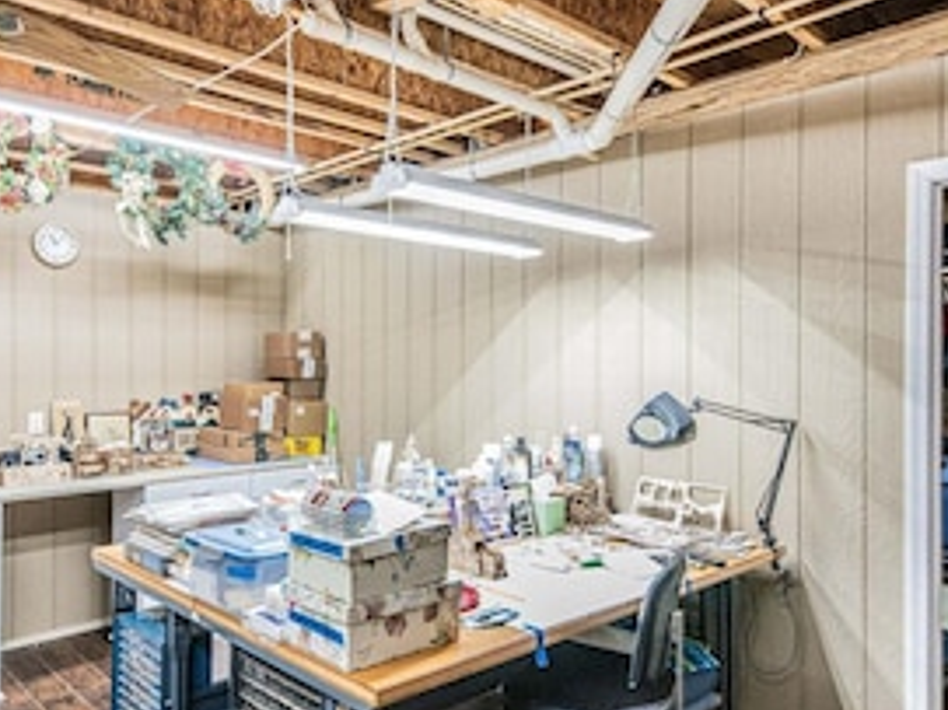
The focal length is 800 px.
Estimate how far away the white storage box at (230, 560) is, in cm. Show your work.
Opposite edges: (186, 566), (287, 566)
True span ~ 28.8 cm
Span in the image = 287 - 186 = 101 px
Depth = focal length * true span / span in the image = 800 * 28.8 / 101 = 228.1 cm
